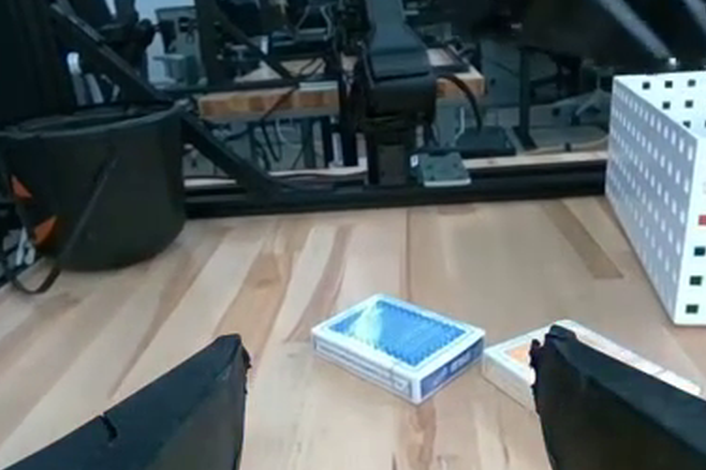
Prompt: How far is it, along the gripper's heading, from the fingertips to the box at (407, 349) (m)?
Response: 0.23

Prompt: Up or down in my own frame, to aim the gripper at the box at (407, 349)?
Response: down

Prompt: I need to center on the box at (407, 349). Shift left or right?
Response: right

